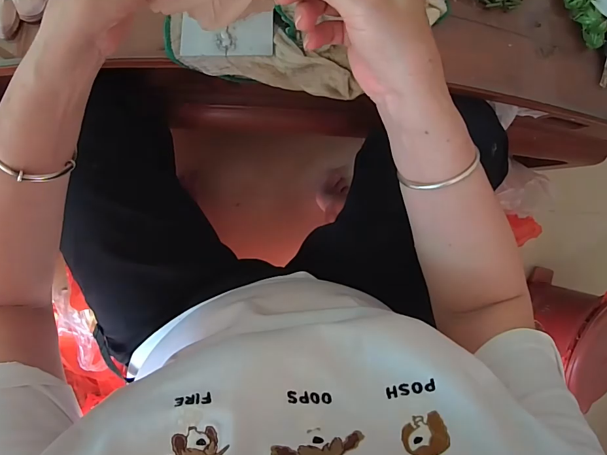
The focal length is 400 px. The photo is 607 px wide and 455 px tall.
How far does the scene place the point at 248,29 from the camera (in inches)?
12.24

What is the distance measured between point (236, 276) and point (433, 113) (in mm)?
336

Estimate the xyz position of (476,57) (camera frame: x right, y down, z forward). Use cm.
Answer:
(17.8, -17.0, 35.4)

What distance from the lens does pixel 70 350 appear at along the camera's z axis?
2.013 ft

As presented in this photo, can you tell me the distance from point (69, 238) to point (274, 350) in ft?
0.888

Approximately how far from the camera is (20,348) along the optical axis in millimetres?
214

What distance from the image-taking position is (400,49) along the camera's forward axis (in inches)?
7.99

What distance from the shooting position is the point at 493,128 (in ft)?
1.273

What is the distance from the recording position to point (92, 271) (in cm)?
37.6

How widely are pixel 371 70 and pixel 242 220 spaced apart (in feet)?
2.024

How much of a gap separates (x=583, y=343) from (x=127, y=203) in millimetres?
814

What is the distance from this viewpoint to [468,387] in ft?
0.677

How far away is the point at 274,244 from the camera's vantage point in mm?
767

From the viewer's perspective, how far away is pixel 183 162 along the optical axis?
31.55 inches

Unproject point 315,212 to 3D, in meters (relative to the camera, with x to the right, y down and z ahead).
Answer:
(0.025, -0.031, 0.816)

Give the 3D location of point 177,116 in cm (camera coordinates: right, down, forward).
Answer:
(-20.5, -18.1, 61.5)
